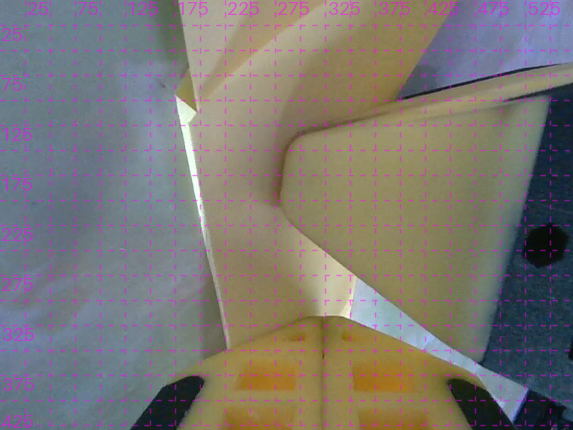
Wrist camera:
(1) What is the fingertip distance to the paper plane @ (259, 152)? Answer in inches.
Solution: Approx. 1.8 inches
